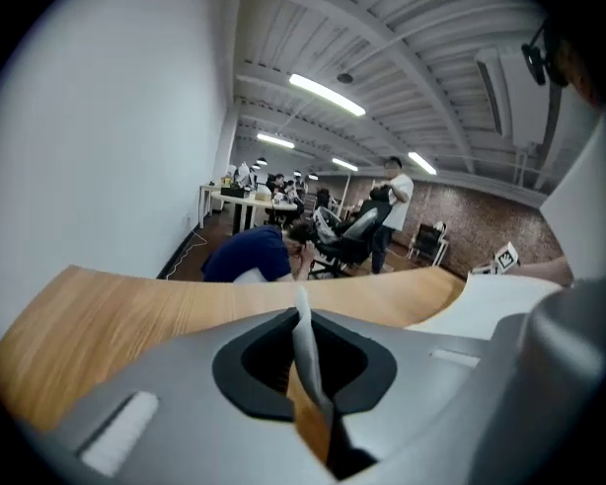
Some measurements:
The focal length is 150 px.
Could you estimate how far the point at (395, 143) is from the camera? 122.6 in
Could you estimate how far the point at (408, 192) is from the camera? 54.2 in
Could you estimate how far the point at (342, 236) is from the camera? 53.3 in
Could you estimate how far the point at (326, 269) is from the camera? 67.2 in
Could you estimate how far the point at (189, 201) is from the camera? 66.1 in
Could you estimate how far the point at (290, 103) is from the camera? 106.7 in
